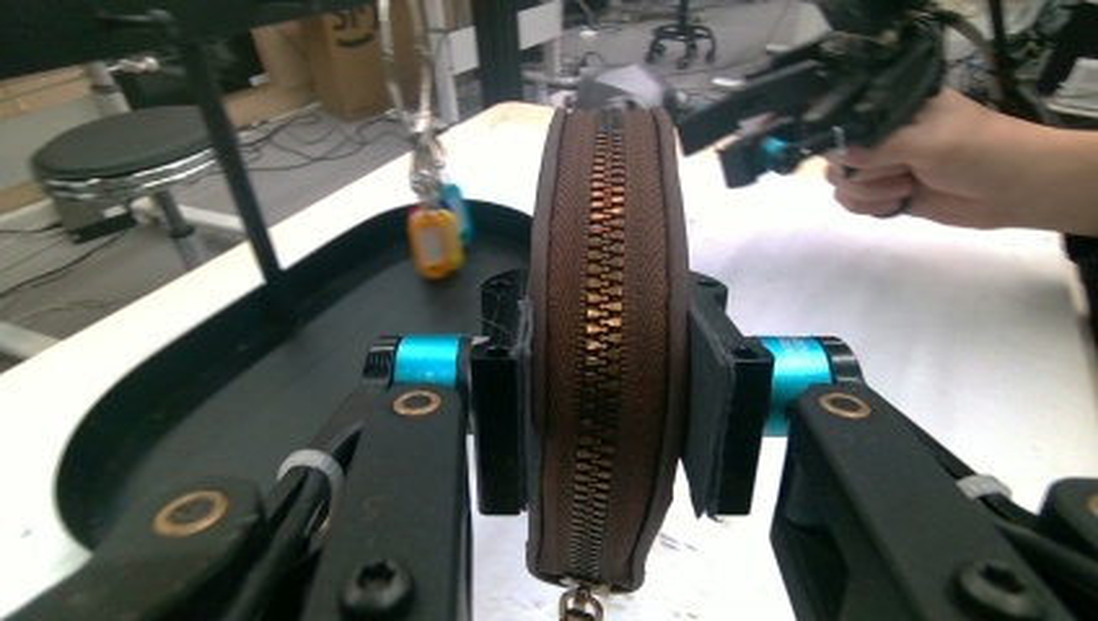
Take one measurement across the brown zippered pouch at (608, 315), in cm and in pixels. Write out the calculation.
Actual size ≈ 8.8 cm
Edge pixels: (602, 585), (614, 109)
Size in pixels = √((614 − 602)² + (585 − 109)²) = 476 px
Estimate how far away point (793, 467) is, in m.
0.074
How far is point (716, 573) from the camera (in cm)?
22.3
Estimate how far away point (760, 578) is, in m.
0.220
